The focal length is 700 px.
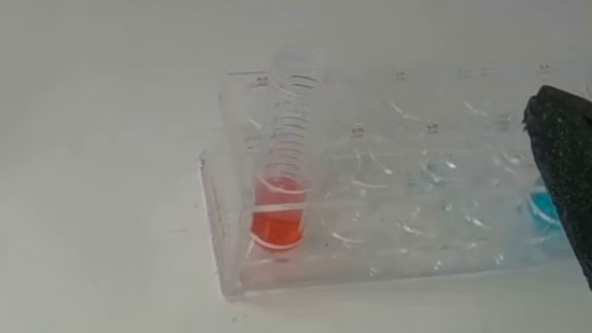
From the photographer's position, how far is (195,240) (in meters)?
0.373

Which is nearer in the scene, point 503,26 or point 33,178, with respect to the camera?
point 33,178

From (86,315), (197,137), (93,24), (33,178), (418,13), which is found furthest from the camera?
(418,13)

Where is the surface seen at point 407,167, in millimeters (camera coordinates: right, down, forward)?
(65, 0, 430)

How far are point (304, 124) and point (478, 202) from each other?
0.111 metres

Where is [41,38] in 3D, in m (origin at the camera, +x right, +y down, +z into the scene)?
(-0.171, -0.086, 0.445)

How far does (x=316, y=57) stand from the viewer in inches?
18.85

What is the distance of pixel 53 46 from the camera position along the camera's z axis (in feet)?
1.450

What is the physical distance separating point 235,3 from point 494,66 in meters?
0.187

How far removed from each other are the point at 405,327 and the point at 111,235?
15.9cm

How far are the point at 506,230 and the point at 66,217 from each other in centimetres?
24.5

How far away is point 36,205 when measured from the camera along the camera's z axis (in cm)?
36.6

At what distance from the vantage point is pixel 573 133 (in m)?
0.113

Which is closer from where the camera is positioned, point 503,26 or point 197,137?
point 197,137

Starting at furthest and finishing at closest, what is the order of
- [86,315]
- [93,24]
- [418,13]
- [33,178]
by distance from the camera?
[418,13] → [93,24] → [33,178] → [86,315]

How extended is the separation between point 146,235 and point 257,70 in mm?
149

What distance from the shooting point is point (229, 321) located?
34.7 cm

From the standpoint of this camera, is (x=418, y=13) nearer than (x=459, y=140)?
No

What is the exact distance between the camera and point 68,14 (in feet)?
1.521

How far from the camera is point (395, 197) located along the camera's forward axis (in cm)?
41.3

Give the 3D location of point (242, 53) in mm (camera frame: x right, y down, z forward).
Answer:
(-37, -77, 470)

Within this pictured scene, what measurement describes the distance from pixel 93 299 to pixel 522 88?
317 mm

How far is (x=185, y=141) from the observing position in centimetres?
41.5
